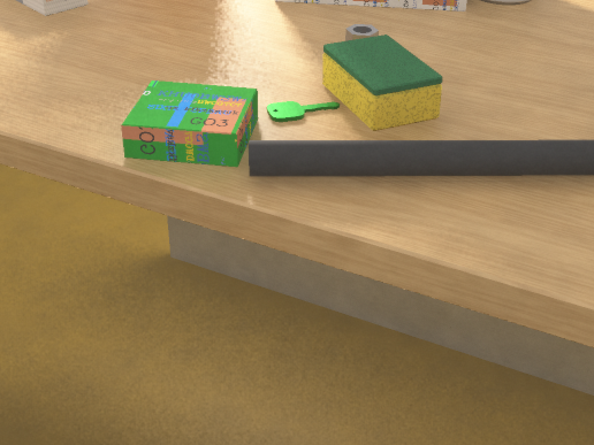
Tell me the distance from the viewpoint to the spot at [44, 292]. ~1.610 meters
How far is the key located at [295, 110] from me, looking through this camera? ~0.732 meters
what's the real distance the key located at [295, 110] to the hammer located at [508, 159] ~0.177 meters
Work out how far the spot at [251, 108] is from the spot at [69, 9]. ~0.309 meters
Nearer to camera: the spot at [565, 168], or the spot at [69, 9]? the spot at [565, 168]
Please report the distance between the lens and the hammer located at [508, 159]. ~0.641 meters
